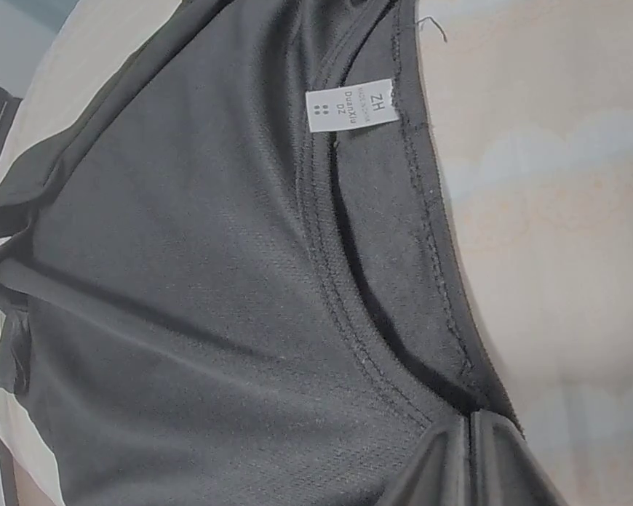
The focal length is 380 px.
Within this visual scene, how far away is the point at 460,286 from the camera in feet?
0.34

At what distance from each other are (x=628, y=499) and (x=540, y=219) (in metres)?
0.08

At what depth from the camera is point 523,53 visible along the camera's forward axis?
0.10 metres

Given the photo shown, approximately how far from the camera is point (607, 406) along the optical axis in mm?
72

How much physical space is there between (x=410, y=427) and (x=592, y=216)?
7.8 cm

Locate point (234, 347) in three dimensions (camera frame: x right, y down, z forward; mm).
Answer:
(-31, 35, 146)

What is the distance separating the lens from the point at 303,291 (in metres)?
0.13

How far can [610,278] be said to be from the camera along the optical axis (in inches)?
3.01

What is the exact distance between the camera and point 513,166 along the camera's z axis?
0.324ft

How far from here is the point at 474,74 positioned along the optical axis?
113 mm

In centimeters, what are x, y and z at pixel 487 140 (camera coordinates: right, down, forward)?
(5.1, -3.5, 10.6)

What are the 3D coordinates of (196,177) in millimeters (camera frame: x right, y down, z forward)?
(-57, -33, 179)

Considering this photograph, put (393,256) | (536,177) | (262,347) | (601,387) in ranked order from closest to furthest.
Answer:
1. (601,387)
2. (536,177)
3. (393,256)
4. (262,347)

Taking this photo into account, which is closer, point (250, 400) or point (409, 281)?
point (409, 281)

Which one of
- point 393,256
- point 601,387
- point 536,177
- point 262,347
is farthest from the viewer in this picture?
point 262,347

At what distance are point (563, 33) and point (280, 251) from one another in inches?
4.90

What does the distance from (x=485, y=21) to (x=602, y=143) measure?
67mm

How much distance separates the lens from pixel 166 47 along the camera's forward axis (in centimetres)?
23.7

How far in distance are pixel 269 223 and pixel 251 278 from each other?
0.070ft

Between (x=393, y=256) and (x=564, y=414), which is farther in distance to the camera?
(x=393, y=256)

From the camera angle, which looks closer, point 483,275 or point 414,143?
point 483,275

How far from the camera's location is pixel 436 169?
0.11 metres

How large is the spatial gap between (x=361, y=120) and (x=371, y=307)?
67 mm
